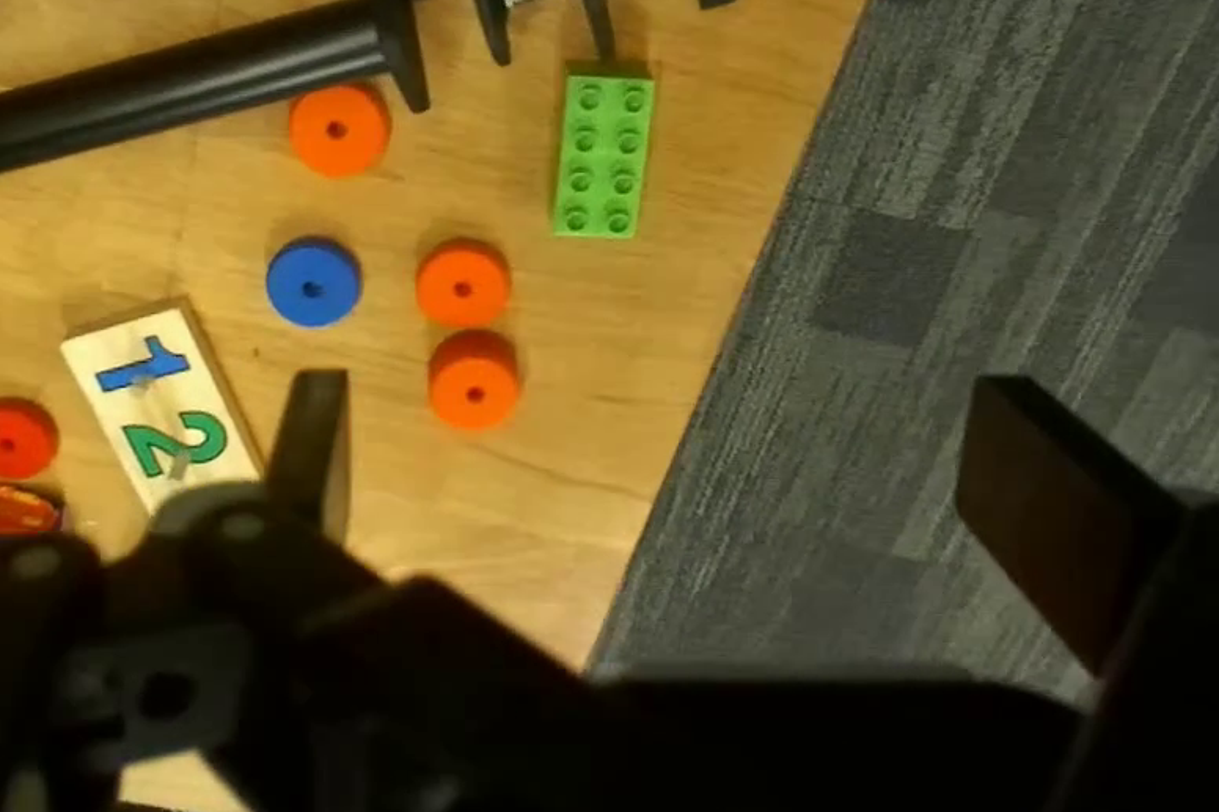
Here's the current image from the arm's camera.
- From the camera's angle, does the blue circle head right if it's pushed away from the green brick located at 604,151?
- No
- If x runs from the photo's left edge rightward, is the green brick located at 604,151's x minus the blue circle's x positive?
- Yes
